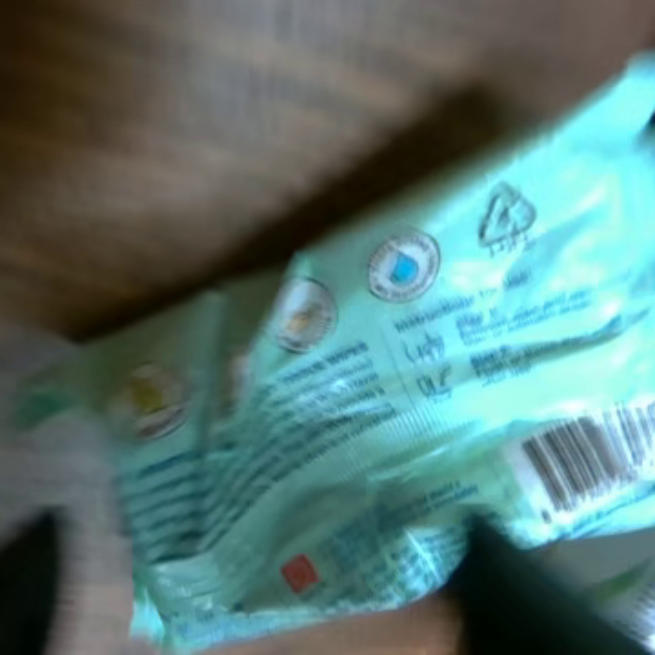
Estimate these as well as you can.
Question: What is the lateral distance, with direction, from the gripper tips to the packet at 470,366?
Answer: Right by 0.042 m

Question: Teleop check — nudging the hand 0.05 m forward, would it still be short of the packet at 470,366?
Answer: No

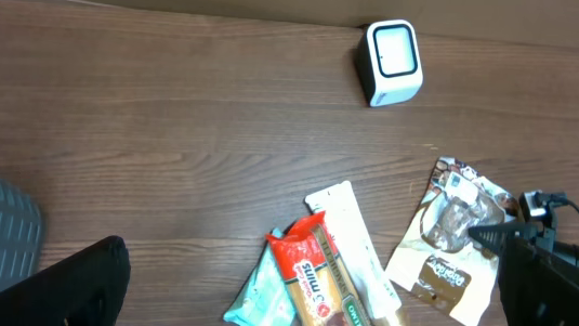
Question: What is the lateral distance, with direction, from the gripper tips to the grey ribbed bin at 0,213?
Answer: Left by 0.314 m

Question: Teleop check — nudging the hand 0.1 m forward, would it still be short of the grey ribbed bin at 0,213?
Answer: Yes

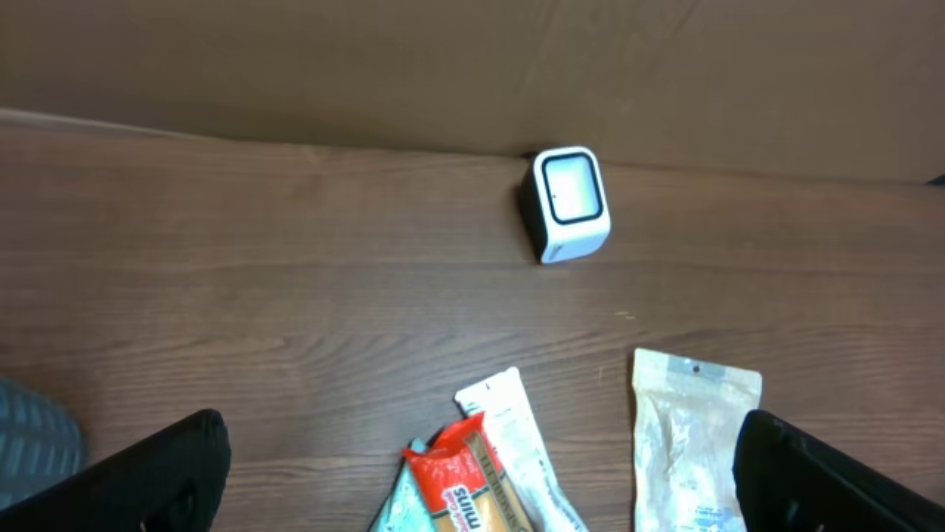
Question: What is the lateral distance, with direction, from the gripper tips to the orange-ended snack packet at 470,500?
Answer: Left by 0.005 m

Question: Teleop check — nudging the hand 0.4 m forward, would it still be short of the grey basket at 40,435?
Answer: No

